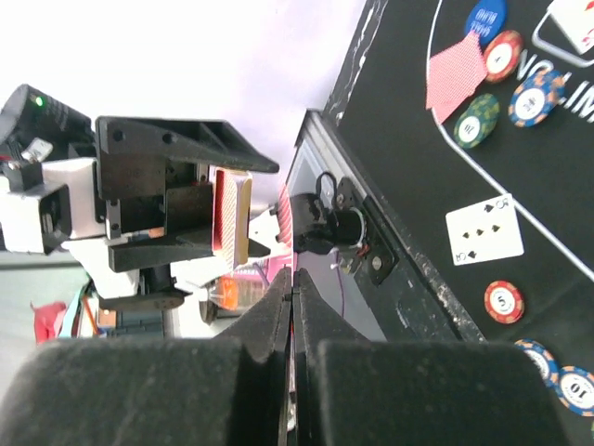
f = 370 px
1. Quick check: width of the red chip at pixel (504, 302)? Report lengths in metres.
I'd put it at 0.037 m.
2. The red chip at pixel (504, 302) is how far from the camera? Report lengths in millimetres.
Its depth is about 362 mm.
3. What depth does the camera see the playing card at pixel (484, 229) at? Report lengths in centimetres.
It's 39.8 cm away.
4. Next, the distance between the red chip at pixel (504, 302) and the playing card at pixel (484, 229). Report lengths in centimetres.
Just about 8.1 cm.
